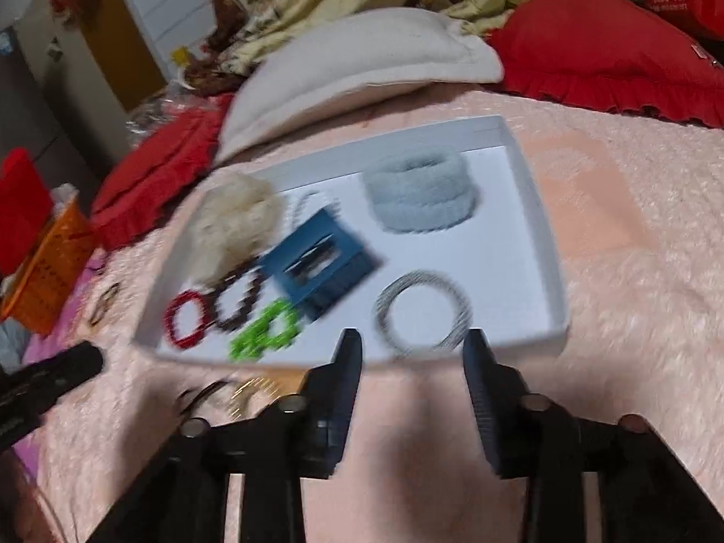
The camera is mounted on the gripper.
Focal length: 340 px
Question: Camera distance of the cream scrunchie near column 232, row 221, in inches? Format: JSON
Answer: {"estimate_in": 10.7}

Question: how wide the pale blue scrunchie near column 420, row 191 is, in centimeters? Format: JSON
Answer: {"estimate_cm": 7.7}

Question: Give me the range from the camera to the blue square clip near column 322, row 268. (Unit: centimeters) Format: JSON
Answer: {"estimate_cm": 22.3}

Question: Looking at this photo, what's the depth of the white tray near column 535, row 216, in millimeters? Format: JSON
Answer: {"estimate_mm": 209}

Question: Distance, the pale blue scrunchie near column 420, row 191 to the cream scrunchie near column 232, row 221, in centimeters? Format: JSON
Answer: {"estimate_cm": 17.3}

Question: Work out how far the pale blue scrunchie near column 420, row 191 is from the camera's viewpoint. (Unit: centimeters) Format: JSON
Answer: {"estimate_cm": 22.4}

